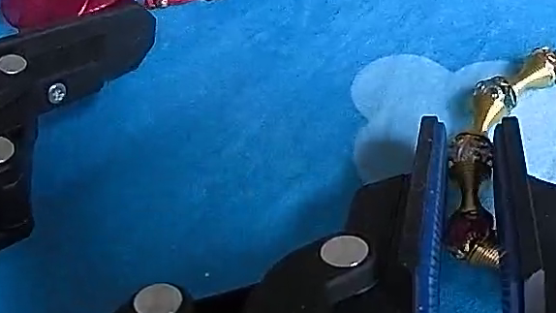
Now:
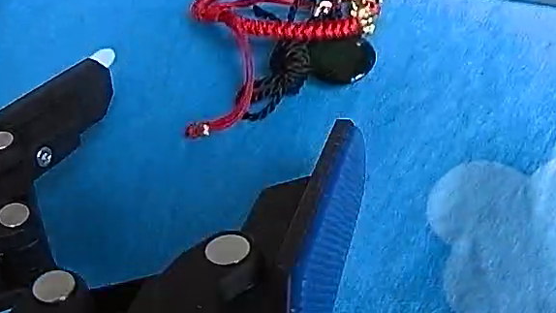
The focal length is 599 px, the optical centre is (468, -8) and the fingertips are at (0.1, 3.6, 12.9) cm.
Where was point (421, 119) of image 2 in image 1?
[362, 15]
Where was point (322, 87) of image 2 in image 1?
out of view
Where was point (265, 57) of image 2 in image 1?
out of view
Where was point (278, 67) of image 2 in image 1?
out of view
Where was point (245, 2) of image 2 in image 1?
out of view
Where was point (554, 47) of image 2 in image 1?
out of view
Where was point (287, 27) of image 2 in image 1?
out of view
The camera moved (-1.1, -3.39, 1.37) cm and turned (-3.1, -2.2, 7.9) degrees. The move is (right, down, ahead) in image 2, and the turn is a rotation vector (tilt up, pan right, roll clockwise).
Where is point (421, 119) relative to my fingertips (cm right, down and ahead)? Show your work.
Same point in image 1: (362, 15)
Lens distortion: small
With the camera's turn undone = (362, 15) rotated by (3.1, 2.2, -7.9) degrees = (388, -5)
Disparity in y = -5 - 119 = -124 px
Pixels from centre = -5 - (-8) = 3 px
Depth = (focal length · move down - pixels from centre · move ahead) / disparity = (599 · (-3.39) - 3 · 1.37) / (-124) = (-2030.61 - 4.11) / (-124) = -2034.72 / (-124) = 16.4 cm
Right of the camera = (x - centre x) · depth / focal length = (421 - 468) · 16.4 / 599 = -1.3 cm
Down from the camera = (y - centre y) · depth / focal length = (119 - (-8)) · 16.4 / 599 = 3.5 cm
Offset = (right, down, depth) - fingertips = (-1.3, 3.5, 16.4) - (0.1, 3.6, 12.9) = (-1.4, -0.1, 3.5) cm
Between the fingers? no
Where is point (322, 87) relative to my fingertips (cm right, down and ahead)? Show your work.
Same point in image 1: out of view, so can't triangulate
Estimated depth ≈ 17.4 cm
Right of the camera ≈ -4.4 cm
Down from the camera ≈ 2.8 cm
Offset = (right, down, depth) - fingertips = (-4.4, 2.8, 17.4) - (0.1, 3.6, 12.9) = (-4.5, -0.8, 4.5) cm
Between the fingers? no
